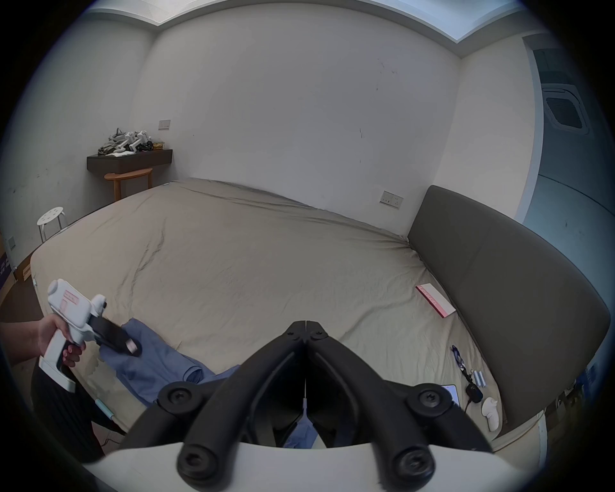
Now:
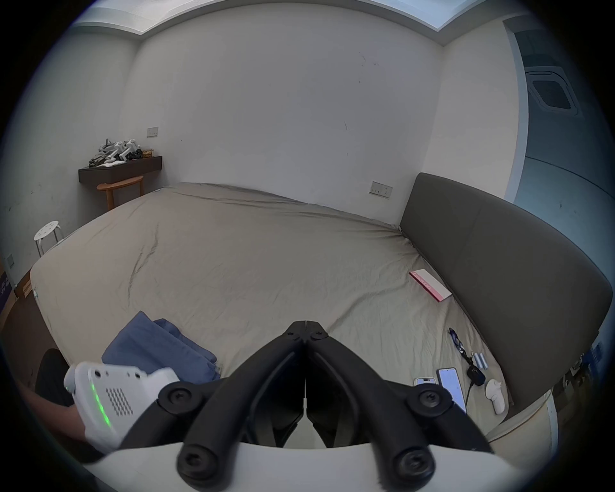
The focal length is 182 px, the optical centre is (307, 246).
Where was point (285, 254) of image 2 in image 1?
[294, 261]
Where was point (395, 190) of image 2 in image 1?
[405, 201]
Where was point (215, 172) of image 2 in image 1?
[225, 170]
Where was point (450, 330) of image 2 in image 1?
[452, 347]
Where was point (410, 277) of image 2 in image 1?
[416, 291]
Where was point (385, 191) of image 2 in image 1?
[396, 201]
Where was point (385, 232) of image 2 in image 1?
[394, 242]
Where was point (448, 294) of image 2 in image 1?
[452, 310]
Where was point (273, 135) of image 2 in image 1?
[287, 137]
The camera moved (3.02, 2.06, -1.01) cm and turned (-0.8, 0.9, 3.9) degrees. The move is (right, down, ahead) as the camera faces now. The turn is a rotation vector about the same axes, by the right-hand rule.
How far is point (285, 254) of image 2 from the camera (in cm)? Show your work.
In image 1: (294, 261)
Lens distortion: small
With the camera's turn undone = (294, 261) rotated by (0.8, -0.9, -3.9) degrees = (292, 259)
Disparity in x = 292 − 285 = 7 px, too small to triangulate
Depth by eye ≈ 71.4 cm
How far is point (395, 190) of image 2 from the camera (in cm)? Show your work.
In image 1: (405, 201)
Lens distortion: too large to triangulate
Depth by eye ≈ 130.6 cm
